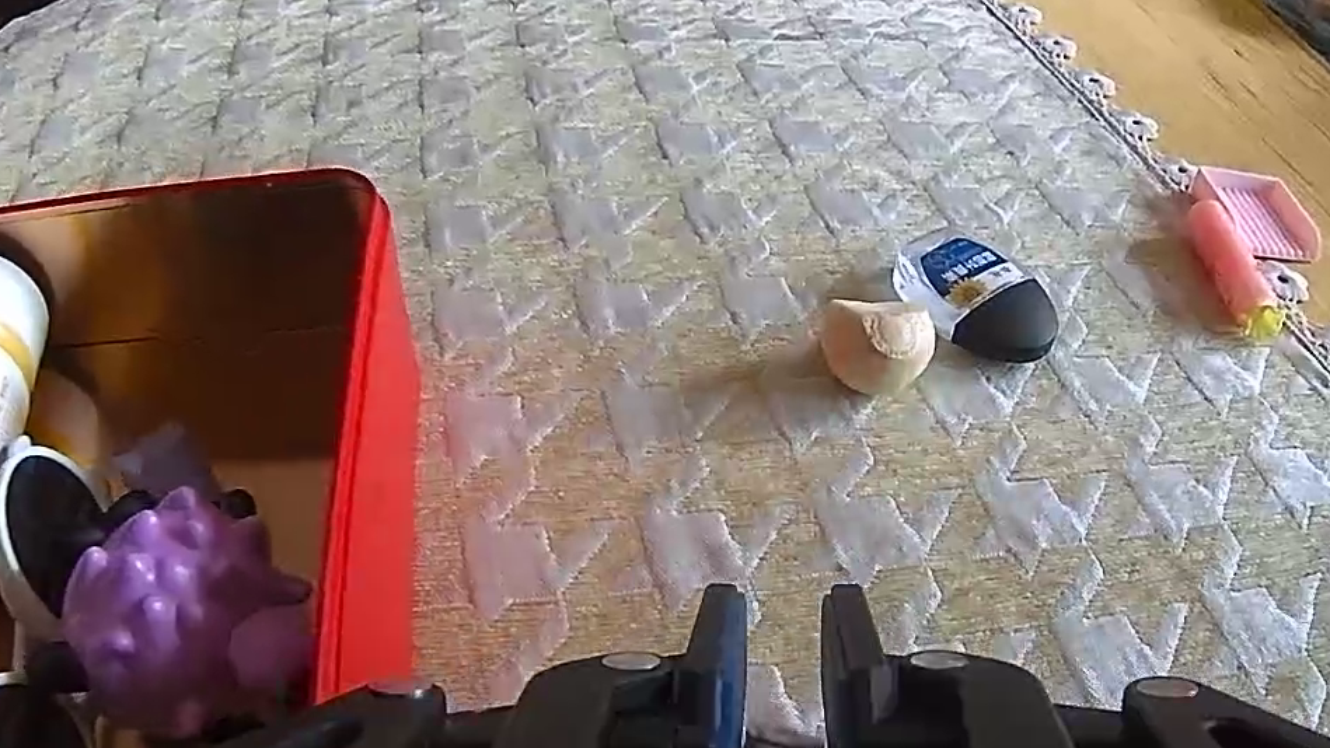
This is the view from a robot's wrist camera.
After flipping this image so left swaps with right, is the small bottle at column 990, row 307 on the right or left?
left
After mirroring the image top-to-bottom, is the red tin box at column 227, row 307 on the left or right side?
left
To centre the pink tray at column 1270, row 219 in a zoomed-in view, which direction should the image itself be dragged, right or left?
left
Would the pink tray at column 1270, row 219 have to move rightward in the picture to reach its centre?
no
